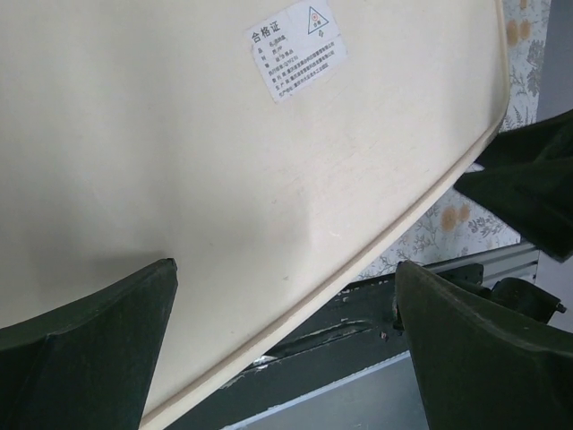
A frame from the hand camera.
Between point (531, 168) and point (524, 259), which is nearer the lens? Answer in a sentence.
Answer: That's point (531, 168).
Which one is closer up, point (138, 184) or point (437, 343)? Tell me briefly.
Answer: Point (437, 343), it seems.
Camera-wise, point (369, 339) or point (81, 43), which is closer? Tell me briefly.
Answer: Point (81, 43).
Is point (413, 258) at less than 30 centimeters from the camera? (Y/N)
Answer: N
Estimate the distance that separates point (369, 339) and point (524, 259). Tell me briefly.
Answer: Close to 41.4 centimeters.
Quick check: how far is point (437, 343) from point (531, 168)? Tell me briefly.
Answer: Straight line: 17.6 centimeters.
What is the direct line distance between point (413, 258) and point (138, 184)? Answer in a sentence.
Answer: That's roughly 46.6 centimeters.
